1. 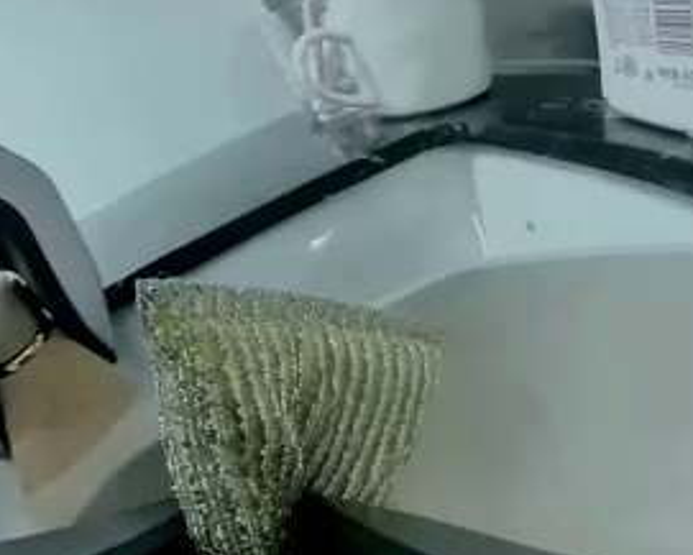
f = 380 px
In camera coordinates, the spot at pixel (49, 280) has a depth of 4.9 inches.
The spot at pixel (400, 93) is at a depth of 9.7 inches.
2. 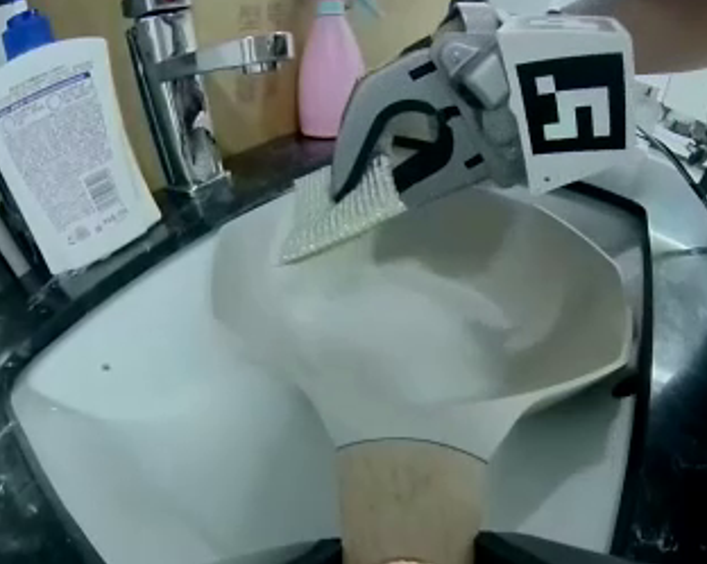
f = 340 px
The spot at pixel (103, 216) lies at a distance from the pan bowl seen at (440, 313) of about 11.0 inches.
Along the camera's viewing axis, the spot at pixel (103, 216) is 8.8 inches out.
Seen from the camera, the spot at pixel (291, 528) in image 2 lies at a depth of 5.8 inches.
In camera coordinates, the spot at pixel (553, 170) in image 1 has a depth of 7.3 inches.
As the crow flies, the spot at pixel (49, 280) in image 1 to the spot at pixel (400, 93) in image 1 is 9.1 inches.
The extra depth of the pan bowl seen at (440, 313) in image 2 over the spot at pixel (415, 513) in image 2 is 8.7 inches.
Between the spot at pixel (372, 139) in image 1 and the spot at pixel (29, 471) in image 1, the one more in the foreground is the spot at pixel (29, 471) in image 1.
